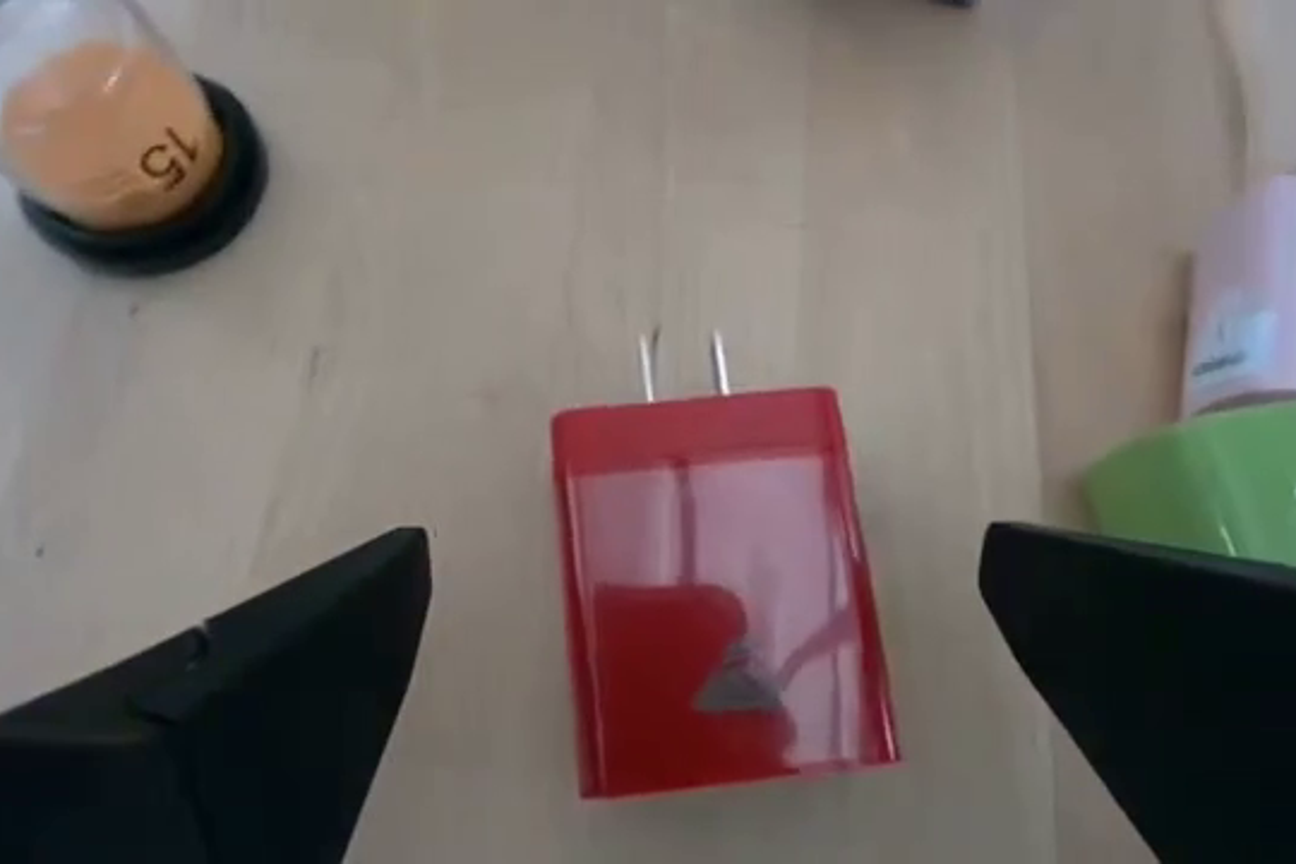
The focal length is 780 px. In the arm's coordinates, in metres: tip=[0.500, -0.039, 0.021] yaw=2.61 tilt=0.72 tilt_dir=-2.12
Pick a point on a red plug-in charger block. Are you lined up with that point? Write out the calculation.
Red plug-in charger block: at (718, 589)
Where the gripper would land if lowered vertically: (716, 567)
Offset right in the picture ≈ 0.001 m
Offset up in the picture ≈ -0.003 m
Picture right, in the arm's axes = (cos(yaw), sin(yaw)) = (cos(2.61), sin(2.61)) = (-0.862, 0.507)
Picture up, in the arm's axes = (-sin(yaw), cos(yaw)) = (-0.507, -0.862)
Move = offset right × picture right + offset up × picture up = 0.001 × (-0.862, 0.507) + (-0.003) × (-0.507, -0.862) = (0.001, 0.003) m
Goal = tip + move = (0.500, -0.039) + (0.001, 0.003) = (0.501, -0.036) m
Length of the move = √(0.001² + 0.003²) = 0.003 m
Lined up (within 0.02 m)? 0.003 < 0.02, so yes
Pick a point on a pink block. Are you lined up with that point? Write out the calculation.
Pink block: at (1294, 298)
Where the gripper would land if lowered vertically: (716, 567)
Offset right in the picture ≈ 0.100 m
Offset up in the picture ≈ 0.046 m
Picture right, in the arm's axes = (cos(yaw), sin(yaw)) = (cos(2.61), sin(2.61)) = (-0.862, 0.507)
Picture up, in the arm's axes = (-sin(yaw), cos(yaw)) = (-0.507, -0.862)
Move = offset right × picture right + offset up × picture up = 0.100 × (-0.862, 0.507) + 0.046 × (-0.507, -0.862) = (-0.110, 0.011) m
Goal = tip + move = (0.500, -0.039) + (-0.110, 0.011) = (0.390, -0.028) m
Length of the move = √((-0.110)² + 0.011²) = 0.111 m
Lined up (within 0.02 m)? 0.111 ≥ 0.02, so no
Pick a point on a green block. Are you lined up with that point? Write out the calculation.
Green block: at (1246, 483)
Where the gripper would land if lowered vertically: (716, 567)
Offset right in the picture ≈ 0.079 m
Offset up in the picture ≈ 0.012 m
Picture right, in the arm's axes = (cos(yaw), sin(yaw)) = (cos(2.61), sin(2.61)) = (-0.862, 0.507)
Picture up, in the arm's axes = (-sin(yaw), cos(yaw)) = (-0.507, -0.862)
Move = offset right × picture right + offset up × picture up = 0.079 × (-0.862, 0.507) + 0.012 × (-0.507, -0.862) = (-0.074, 0.030) m
Goal = tip + move = (0.500, -0.039) + (-0.074, 0.030) = (0.426, -0.009) m
Length of the move = √((-0.074)² + 0.030²) = 0.080 m
Lined up (within 0.02 m)? 0.080 ≥ 0.02, so no
